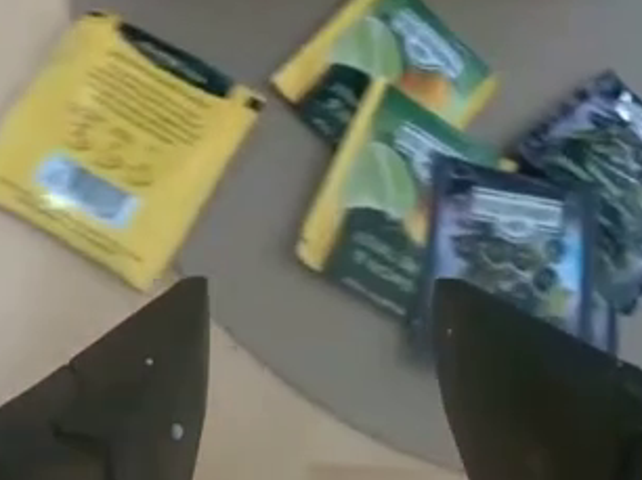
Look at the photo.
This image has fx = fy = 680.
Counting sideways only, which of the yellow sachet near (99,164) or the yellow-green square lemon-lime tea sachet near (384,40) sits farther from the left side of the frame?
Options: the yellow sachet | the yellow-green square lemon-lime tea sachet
the yellow-green square lemon-lime tea sachet
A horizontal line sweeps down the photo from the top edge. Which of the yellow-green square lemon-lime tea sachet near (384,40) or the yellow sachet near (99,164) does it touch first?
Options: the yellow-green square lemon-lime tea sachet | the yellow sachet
the yellow-green square lemon-lime tea sachet
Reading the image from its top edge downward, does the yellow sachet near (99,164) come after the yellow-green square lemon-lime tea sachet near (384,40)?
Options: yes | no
yes
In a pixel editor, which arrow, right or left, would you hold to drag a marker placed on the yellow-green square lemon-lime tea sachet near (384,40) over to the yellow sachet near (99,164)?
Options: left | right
left
